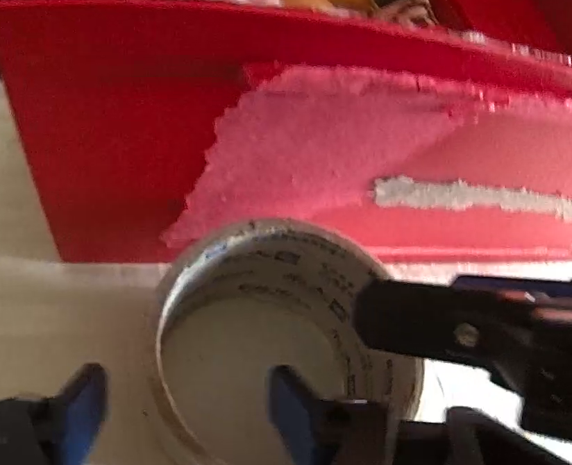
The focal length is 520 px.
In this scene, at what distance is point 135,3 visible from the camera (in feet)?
0.300

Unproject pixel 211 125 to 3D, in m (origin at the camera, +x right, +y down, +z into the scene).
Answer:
(-0.018, -0.027, 0.128)

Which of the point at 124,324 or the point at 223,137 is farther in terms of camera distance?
the point at 124,324

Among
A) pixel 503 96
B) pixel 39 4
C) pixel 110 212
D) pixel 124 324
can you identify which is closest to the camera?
pixel 39 4

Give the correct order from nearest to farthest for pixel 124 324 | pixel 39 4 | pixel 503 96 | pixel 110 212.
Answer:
1. pixel 39 4
2. pixel 503 96
3. pixel 110 212
4. pixel 124 324

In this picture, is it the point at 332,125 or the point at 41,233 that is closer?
the point at 332,125

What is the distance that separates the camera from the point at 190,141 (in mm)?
132

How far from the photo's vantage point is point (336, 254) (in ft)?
0.524

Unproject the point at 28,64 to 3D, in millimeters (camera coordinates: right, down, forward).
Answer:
(-56, -38, 100)

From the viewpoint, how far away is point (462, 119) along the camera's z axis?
0.134 metres

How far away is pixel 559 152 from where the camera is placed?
153mm

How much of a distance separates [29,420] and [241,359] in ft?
0.365

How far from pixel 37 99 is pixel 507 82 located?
0.384ft

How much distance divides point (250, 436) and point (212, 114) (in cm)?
11.5

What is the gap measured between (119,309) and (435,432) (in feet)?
0.441

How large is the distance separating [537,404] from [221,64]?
94mm

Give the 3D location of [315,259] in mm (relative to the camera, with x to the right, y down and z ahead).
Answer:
(10, 8, 166)

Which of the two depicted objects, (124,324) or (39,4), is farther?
(124,324)

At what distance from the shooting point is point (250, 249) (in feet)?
0.533

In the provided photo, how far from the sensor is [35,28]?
0.091 metres

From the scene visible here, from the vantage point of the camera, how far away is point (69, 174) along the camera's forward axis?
139mm

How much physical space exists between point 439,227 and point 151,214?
0.108 metres

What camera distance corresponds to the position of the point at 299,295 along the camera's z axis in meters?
0.189
